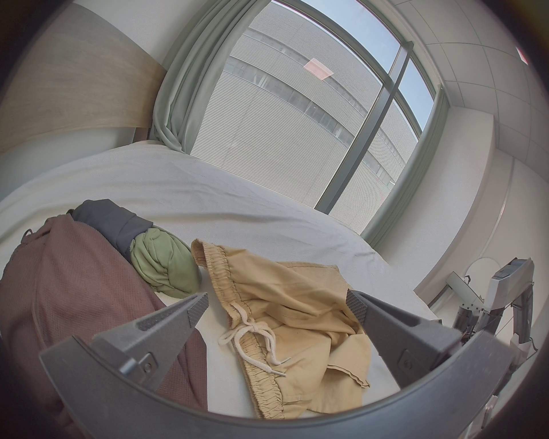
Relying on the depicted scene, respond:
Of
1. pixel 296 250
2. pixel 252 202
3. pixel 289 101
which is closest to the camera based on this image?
pixel 296 250

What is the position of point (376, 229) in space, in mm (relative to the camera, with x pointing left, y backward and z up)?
(-1266, -1611, -127)

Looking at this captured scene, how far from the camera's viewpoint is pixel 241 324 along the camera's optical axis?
0.172 metres

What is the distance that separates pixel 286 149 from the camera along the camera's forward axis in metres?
1.150

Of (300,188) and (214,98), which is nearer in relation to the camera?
(214,98)

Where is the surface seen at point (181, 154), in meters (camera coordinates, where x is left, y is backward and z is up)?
(0.588, -0.801, 0.414)

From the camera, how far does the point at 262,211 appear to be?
2.071ft

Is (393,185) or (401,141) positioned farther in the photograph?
(393,185)

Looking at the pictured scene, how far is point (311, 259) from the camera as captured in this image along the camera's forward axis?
478 millimetres

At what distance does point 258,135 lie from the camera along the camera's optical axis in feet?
3.404

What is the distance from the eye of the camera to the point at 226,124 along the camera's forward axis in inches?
36.76

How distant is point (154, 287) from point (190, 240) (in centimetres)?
13.6

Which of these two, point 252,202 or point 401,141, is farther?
point 401,141

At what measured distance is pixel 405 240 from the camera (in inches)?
58.55

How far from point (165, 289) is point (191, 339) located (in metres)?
0.084

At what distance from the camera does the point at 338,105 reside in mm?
1049

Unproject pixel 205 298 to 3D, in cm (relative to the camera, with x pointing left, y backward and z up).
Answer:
(4.6, -8.7, -5.3)

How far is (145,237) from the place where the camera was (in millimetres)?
184

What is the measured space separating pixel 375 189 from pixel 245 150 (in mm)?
1464

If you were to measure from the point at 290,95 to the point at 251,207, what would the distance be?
3.260ft

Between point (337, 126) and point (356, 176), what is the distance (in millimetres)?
524

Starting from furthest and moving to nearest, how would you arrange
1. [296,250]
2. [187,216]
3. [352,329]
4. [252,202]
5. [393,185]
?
[393,185], [252,202], [296,250], [187,216], [352,329]

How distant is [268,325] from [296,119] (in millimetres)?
1298
